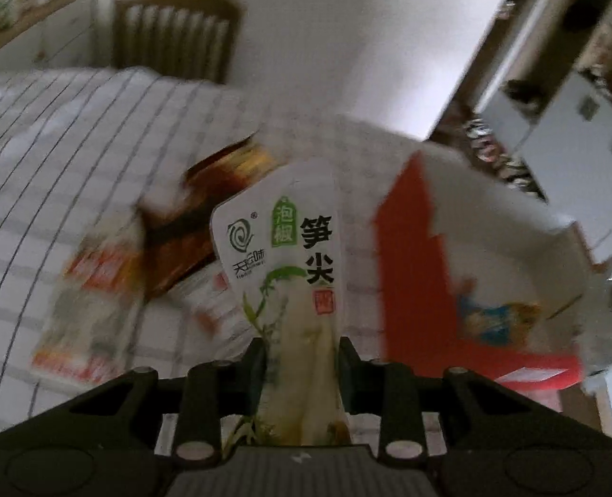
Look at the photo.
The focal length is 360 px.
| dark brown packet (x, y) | (181, 239) |
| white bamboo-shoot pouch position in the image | (285, 248) |
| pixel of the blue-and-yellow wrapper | (492, 317) |
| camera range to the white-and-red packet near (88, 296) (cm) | 25.7 |
